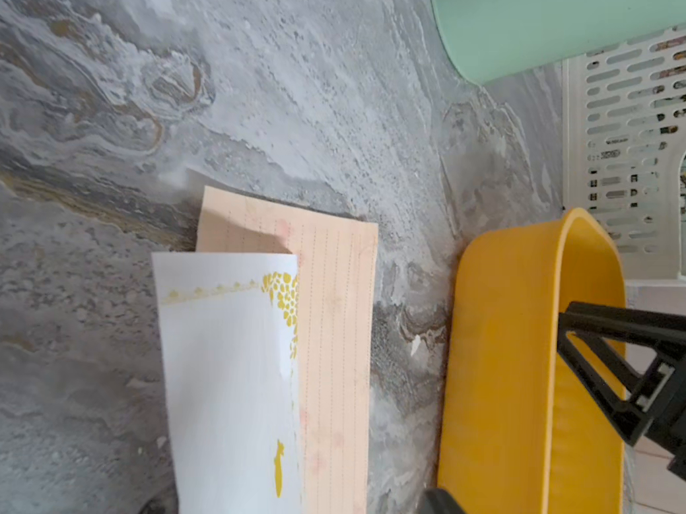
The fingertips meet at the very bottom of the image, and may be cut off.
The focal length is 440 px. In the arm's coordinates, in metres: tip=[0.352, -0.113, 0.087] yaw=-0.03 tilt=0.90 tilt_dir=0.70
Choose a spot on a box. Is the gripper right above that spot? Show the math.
Box: at (498, 402)
Spot straight below the gripper: (153, 437)
Gap right in the image ≈ 0.179 m
Gap up in the image ≈ -0.011 m, ignoring height (the point only appears above the landing spot because of the viewpoint)
Image right, in the arm's axes = (cos(yaw), sin(yaw)) = (cos(-0.03), sin(-0.03)) = (1.000, -0.030)
Image up, in the arm's axes = (-sin(yaw), cos(yaw)) = (0.030, 1.000)
Move = gap right × image right + gap up × image up = 0.179 × (1.000, -0.030) + (-0.011) × (0.030, 1.000) = (0.179, -0.016) m
Goal = tip + move = (0.352, -0.113) + (0.179, -0.016) = (0.531, -0.129) m
Length of the move = √(0.179² + (-0.016)²) = 0.180 m
Lined up (within 0.02 m)? 0.180 ≥ 0.02, so no
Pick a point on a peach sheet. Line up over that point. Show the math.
Peach sheet: at (336, 367)
Spot straight below the gripper: (153, 437)
Gap right in the image ≈ 0.089 m
Gap up in the image ≈ 0.012 m
Image right, in the arm's axes = (cos(yaw), sin(yaw)) = (cos(-0.03), sin(-0.03)) = (1.000, -0.030)
Image up, in the arm's axes = (-sin(yaw), cos(yaw)) = (0.030, 1.000)
Move = gap right × image right + gap up × image up = 0.089 × (1.000, -0.030) + 0.012 × (0.030, 1.000) = (0.089, 0.009) m
Goal = tip + move = (0.352, -0.113) + (0.089, 0.009) = (0.441, -0.104) m
Length of the move = √(0.089² + 0.009²) = 0.089 m
Lined up before the move (within 0.02 m)? 0.089 ≥ 0.02, so no
